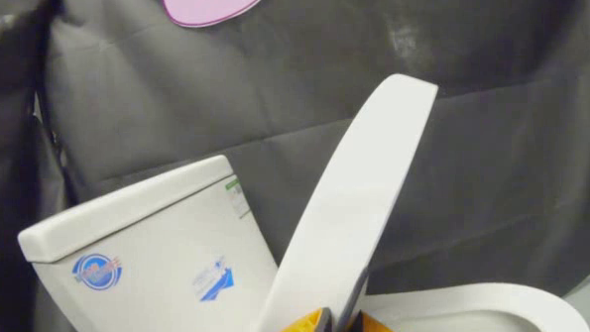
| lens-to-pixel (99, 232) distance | 11.8 in. |
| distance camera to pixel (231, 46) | 25.7 in. |
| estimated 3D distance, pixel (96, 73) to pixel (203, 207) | 20.2 in. |
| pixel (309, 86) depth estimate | 26.2 in. |
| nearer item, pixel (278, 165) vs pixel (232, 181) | Pixel (232, 181). |
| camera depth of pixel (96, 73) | 25.9 in. |
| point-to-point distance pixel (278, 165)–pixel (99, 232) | 17.5 in. |
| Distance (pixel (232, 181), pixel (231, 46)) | 13.4 in. |
